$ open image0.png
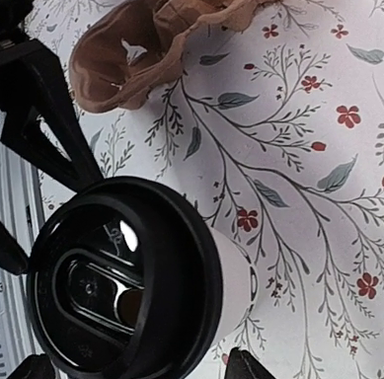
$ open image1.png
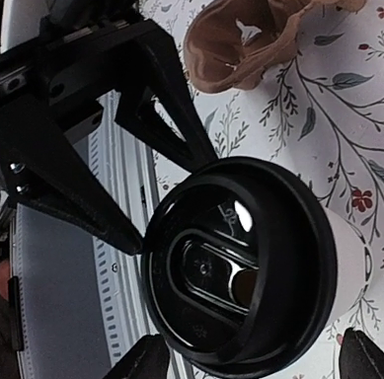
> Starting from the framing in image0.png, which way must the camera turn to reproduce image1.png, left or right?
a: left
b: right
a: left
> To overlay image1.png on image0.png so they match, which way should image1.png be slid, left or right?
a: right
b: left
b: left
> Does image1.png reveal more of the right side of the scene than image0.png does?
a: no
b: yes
a: no
